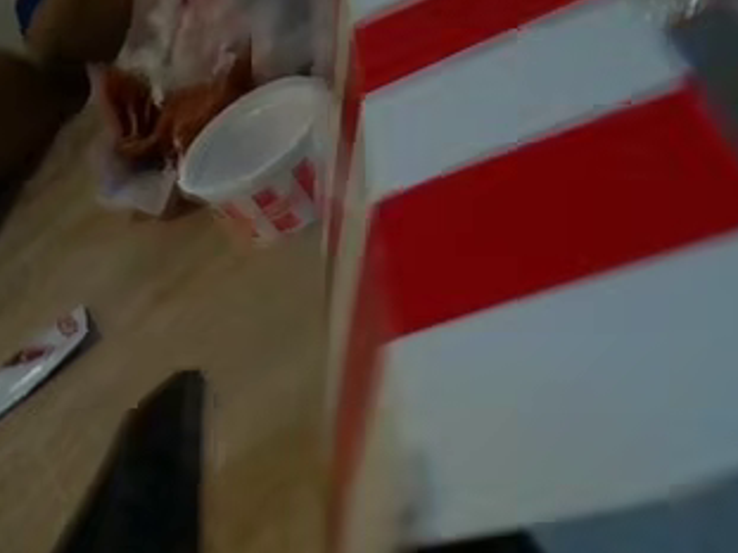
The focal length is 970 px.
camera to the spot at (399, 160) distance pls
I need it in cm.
Around 8.4 centimetres.
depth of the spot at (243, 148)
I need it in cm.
Looks like 41.9 centimetres.
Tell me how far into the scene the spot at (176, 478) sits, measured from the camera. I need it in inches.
That's 3.2 inches.
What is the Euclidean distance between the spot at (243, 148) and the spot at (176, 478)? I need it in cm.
Just about 34.9 centimetres.
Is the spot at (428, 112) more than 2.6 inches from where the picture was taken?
yes
